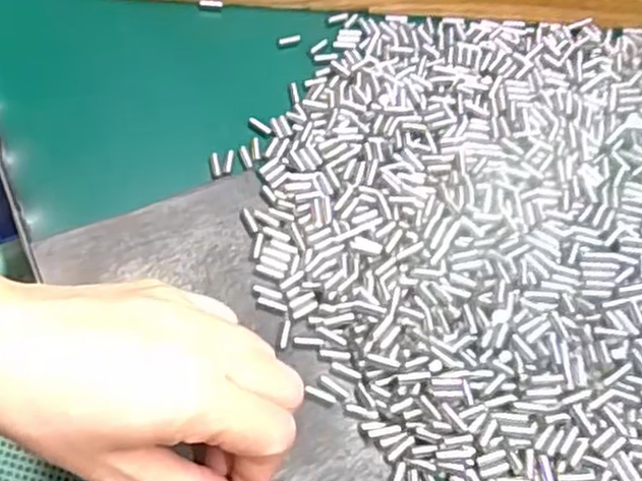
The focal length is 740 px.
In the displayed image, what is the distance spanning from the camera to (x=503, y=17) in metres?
0.438

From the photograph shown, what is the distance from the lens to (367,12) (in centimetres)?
42.5

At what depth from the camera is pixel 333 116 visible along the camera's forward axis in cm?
37.4

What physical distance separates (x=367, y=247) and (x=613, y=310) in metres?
0.108

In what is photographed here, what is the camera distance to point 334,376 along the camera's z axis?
0.311m

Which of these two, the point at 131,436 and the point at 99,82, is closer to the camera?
the point at 131,436

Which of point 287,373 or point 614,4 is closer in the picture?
point 287,373

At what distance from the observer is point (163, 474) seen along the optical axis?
0.248 m

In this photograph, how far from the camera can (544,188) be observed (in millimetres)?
374

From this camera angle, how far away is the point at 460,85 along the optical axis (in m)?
0.403

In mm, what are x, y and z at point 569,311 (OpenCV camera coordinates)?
(103, 30, 337)

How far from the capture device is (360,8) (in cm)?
42.3

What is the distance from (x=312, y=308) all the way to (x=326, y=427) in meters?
0.050

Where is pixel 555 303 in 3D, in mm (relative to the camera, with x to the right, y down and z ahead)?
(98, 27, 338)

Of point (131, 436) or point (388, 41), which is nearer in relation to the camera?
point (131, 436)

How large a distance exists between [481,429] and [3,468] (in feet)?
0.868

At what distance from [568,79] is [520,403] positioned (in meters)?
0.191

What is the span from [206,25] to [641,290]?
25.9 cm

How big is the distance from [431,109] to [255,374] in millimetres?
191

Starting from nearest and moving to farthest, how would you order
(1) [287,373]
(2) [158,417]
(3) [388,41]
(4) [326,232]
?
(2) [158,417]
(1) [287,373]
(4) [326,232]
(3) [388,41]

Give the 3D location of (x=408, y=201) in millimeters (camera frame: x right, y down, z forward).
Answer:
(38, -18, 349)

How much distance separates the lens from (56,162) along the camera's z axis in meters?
0.442

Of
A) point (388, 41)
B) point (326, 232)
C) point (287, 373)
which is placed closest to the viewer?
point (287, 373)
